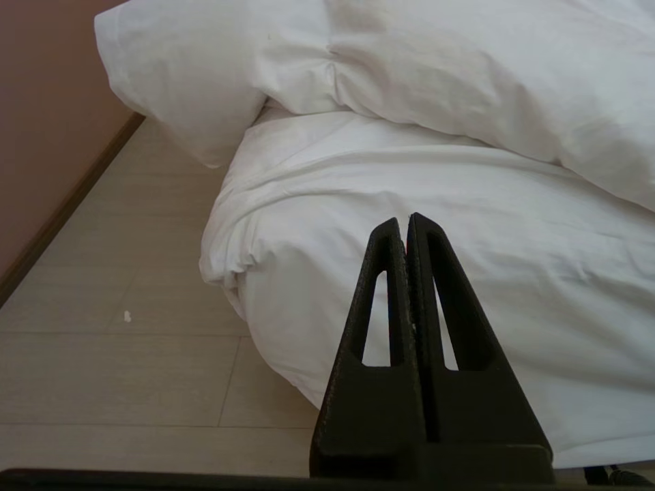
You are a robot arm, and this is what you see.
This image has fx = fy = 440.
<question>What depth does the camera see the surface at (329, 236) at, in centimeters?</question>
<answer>About 37.9 centimetres from the camera.</answer>
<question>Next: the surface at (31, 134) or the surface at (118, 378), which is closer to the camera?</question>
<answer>That would be the surface at (118, 378).</answer>
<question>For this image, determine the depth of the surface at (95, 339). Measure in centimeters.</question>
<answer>100.9 centimetres.</answer>
